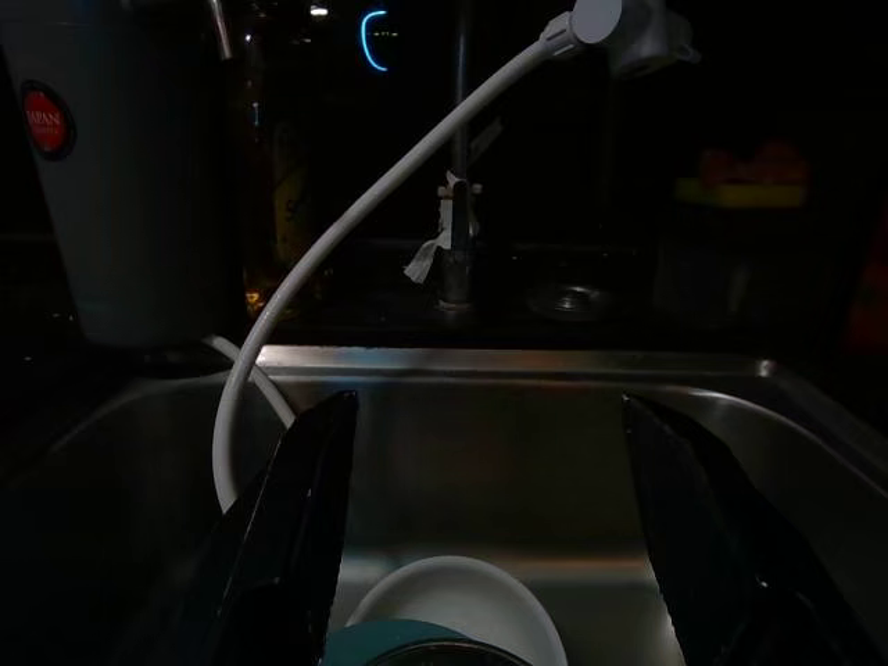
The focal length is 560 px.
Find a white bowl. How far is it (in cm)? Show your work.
Pixel: (466, 595)
Edge pixels: (376, 584), (553, 623)
Apparent span = sqrt((553 - 376)**2 + (623 - 584)**2) = 181 px
Actual span ~ 12.2 cm
Distance from the camera = focal length * actual span / apparent span = 560 * 12.2 / 181 = 37.7 cm
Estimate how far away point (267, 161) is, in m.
0.425
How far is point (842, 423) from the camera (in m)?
0.378
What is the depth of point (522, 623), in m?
0.381
